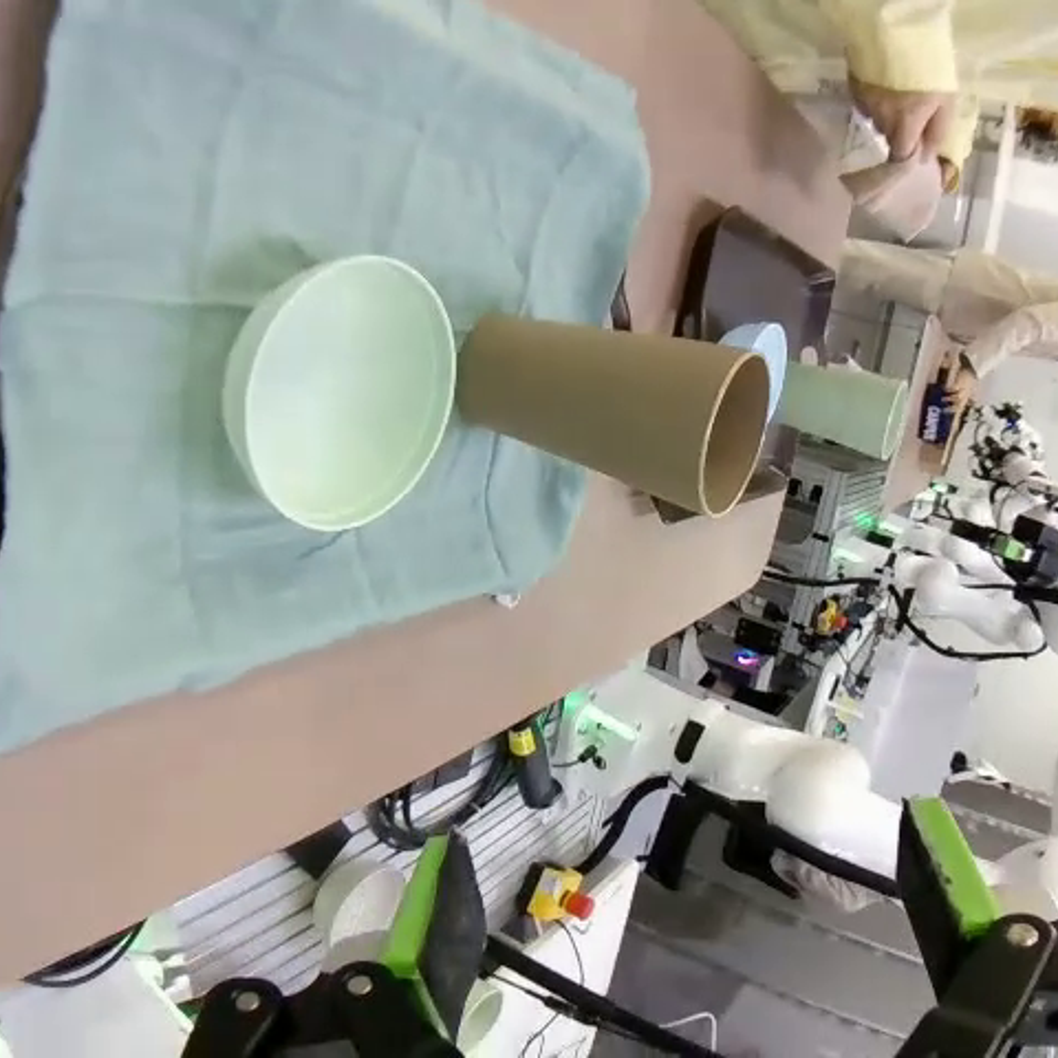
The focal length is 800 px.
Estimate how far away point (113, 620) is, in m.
0.28
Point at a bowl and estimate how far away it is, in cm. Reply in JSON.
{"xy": [338, 384], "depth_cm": 34.5}
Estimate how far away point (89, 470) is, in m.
0.25
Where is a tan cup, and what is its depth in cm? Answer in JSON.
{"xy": [655, 413], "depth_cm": 37.4}
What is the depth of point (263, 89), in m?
0.27
